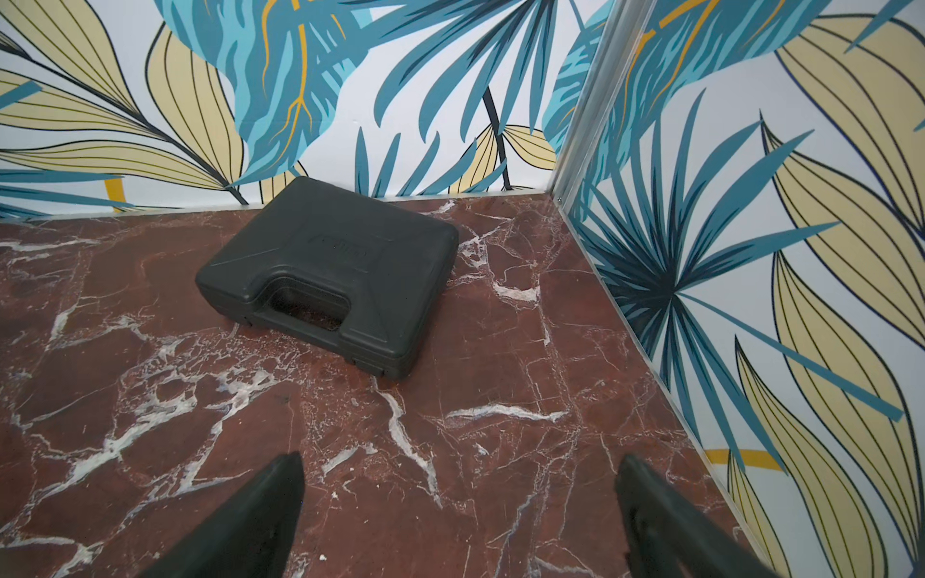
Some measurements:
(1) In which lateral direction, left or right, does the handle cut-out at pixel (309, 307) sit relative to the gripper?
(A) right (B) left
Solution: (B)
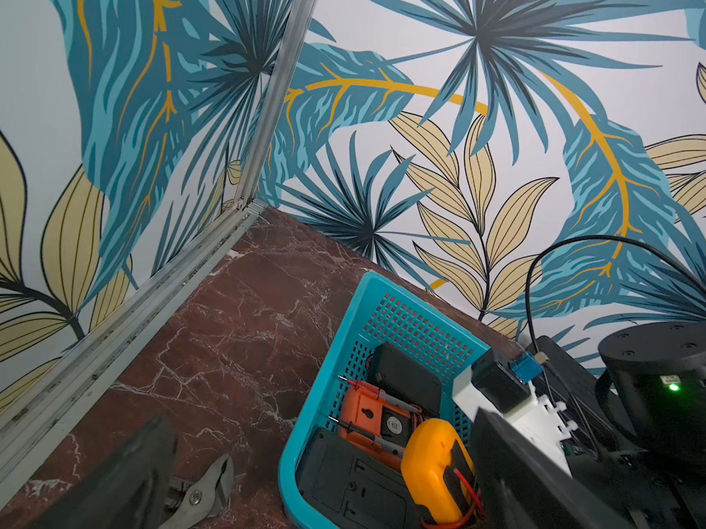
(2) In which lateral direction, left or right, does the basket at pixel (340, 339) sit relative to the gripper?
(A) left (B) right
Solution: (B)
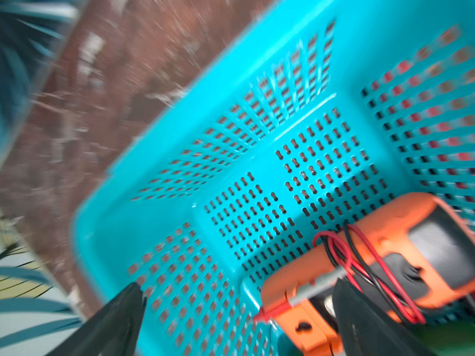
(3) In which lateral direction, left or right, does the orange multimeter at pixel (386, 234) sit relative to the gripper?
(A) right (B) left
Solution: (A)
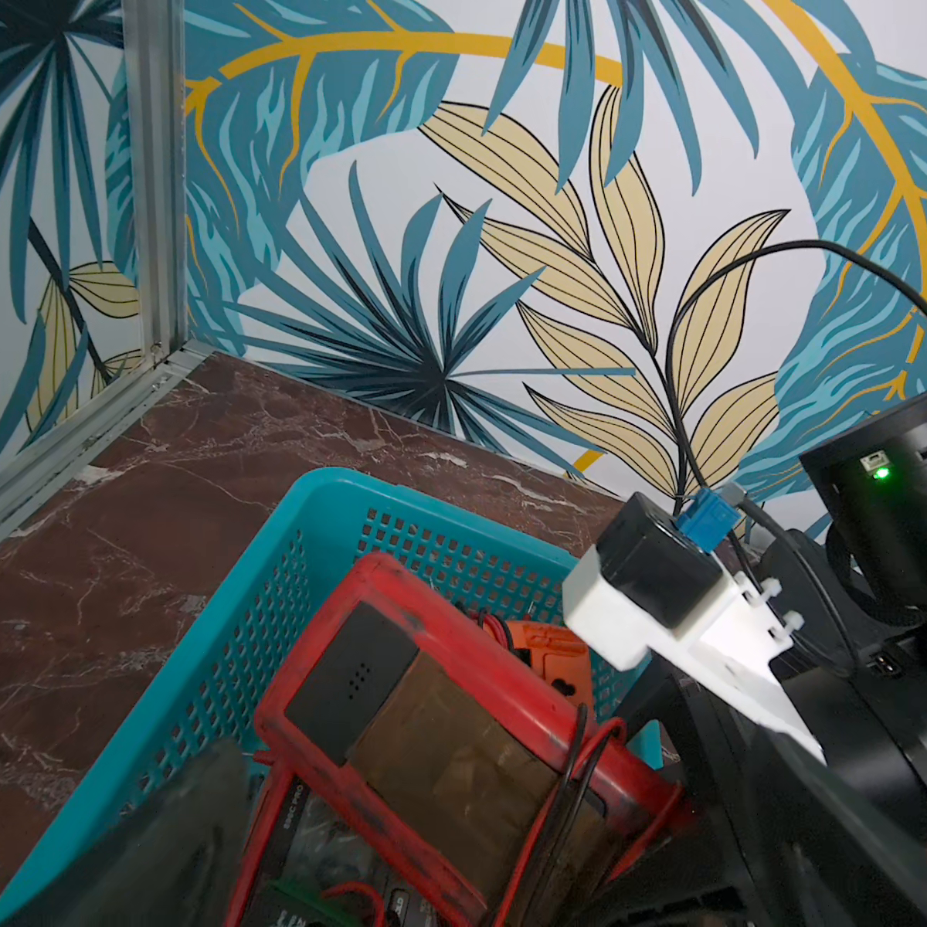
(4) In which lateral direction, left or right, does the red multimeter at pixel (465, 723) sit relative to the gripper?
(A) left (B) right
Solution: (A)
